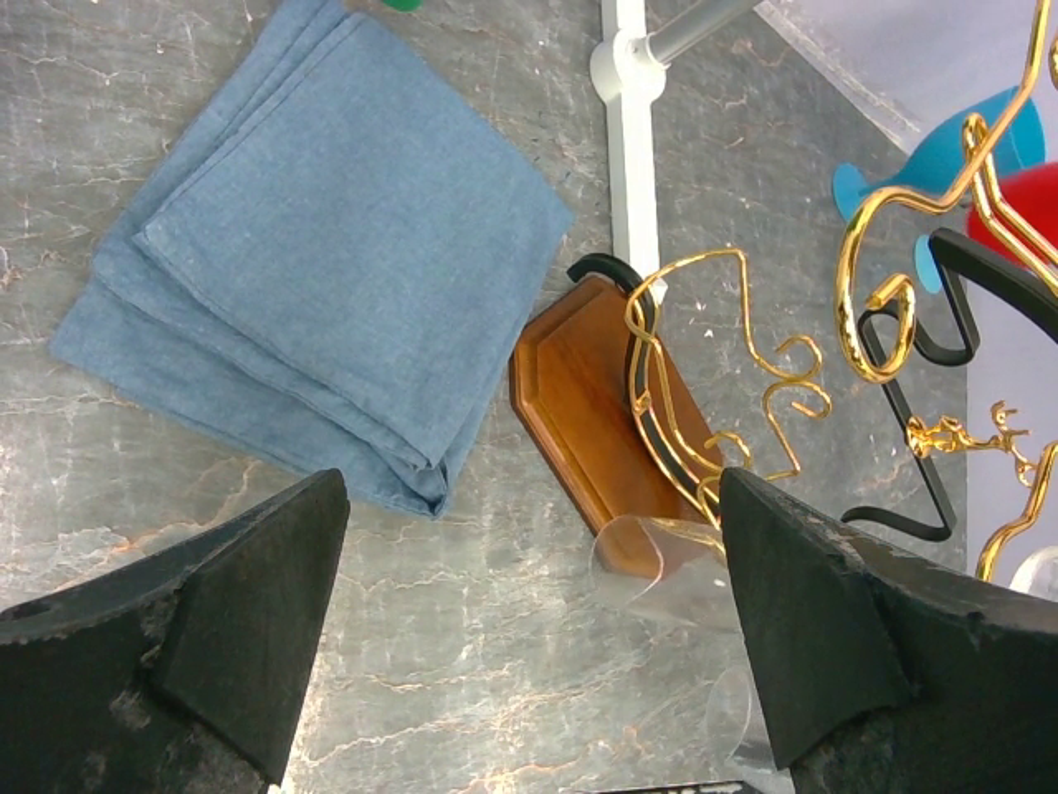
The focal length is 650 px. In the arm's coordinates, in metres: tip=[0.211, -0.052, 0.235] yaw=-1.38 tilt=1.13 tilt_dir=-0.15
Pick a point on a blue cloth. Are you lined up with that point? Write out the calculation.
Blue cloth: at (314, 288)
Where the gripper would land if it went straight down: (284, 485)
Gap right in the picture ≈ 0.005 m
Gap up in the picture ≈ 0.102 m
Picture right, in the arm's axes = (cos(yaw), sin(yaw)) = (cos(-1.38), sin(-1.38)) = (0.190, -0.982)
Picture up, in the arm's axes = (-sin(yaw), cos(yaw)) = (0.982, 0.190)
Move = gap right × picture right + gap up × picture up = 0.005 × (0.190, -0.982) + 0.102 × (0.982, 0.190) = (0.101, 0.014) m
Goal = tip + move = (0.211, -0.052) + (0.101, 0.014) = (0.312, -0.038) m
Distance to move = √(0.101² + 0.014²) = 0.102 m
Lined up (within 0.02 m)? 0.102 ≥ 0.02, so no
